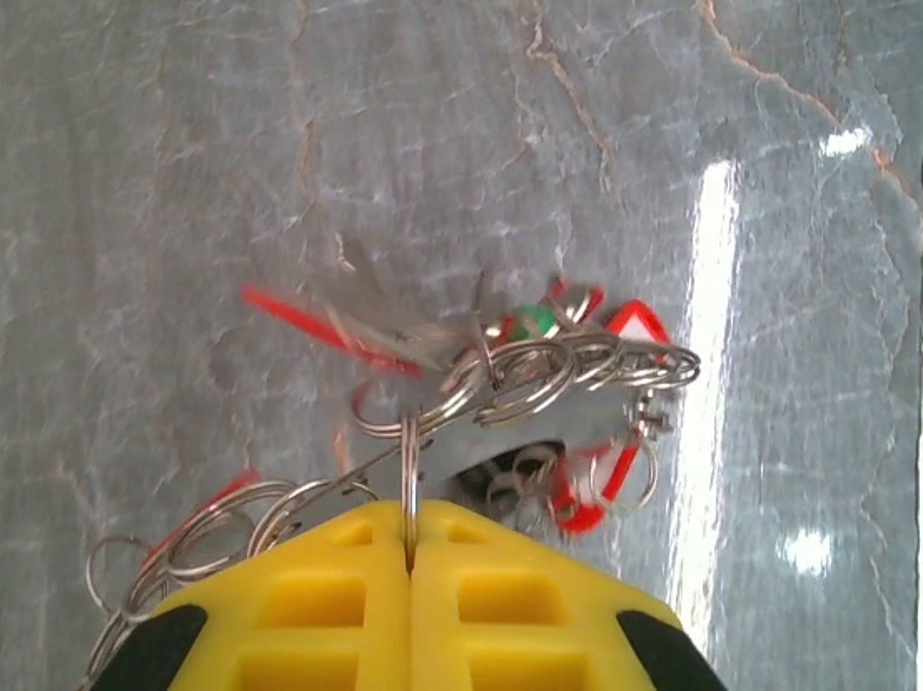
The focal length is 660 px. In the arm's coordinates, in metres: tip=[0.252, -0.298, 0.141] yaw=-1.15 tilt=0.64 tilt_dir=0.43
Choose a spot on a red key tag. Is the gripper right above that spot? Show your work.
Red key tag: at (588, 473)
Where the gripper would land: (418, 468)
Error right in the image ≈ 0.053 m
Error up in the image ≈ -0.001 m
Image right, in the arm's axes = (cos(yaw), sin(yaw)) = (cos(-1.15), sin(-1.15)) = (0.408, -0.913)
Image up, in the arm's axes = (-sin(yaw), cos(yaw)) = (0.913, 0.408)
Move = error right × image right + error up × image up = 0.053 × (0.408, -0.913) + (-0.001) × (0.913, 0.408) = (0.021, -0.049) m
Target = tip + move = (0.252, -0.298) + (0.021, -0.049) = (0.273, -0.347) m
Distance to move = √(0.021² + (-0.049)²) = 0.053 m
Lined up (within 0.02 m)? 0.053 ≥ 0.02, so no
